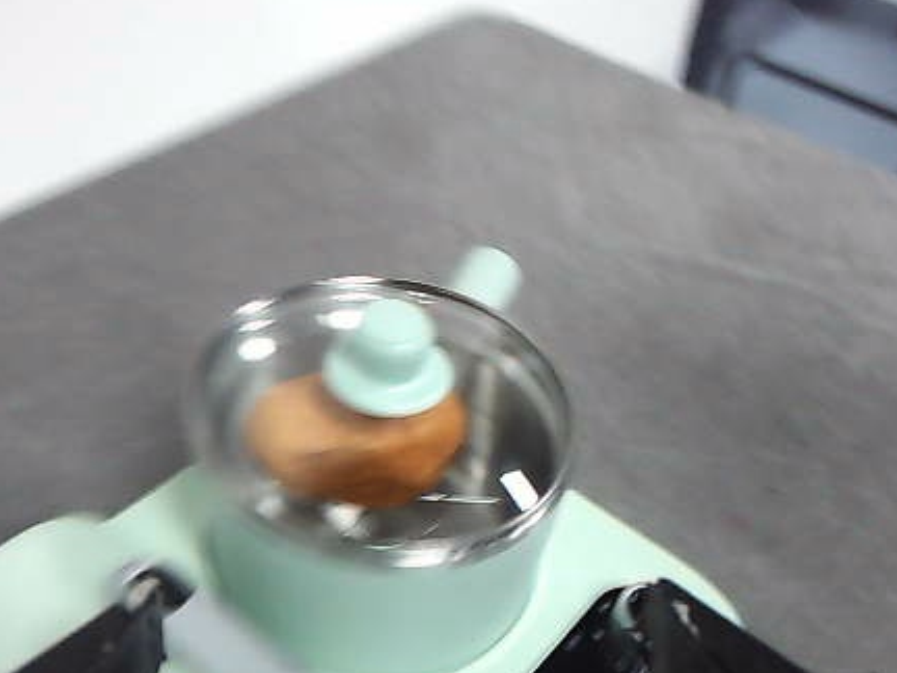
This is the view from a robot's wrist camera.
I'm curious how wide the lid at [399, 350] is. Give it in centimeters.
About 15.2 centimeters
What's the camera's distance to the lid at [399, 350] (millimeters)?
About 355 millimeters
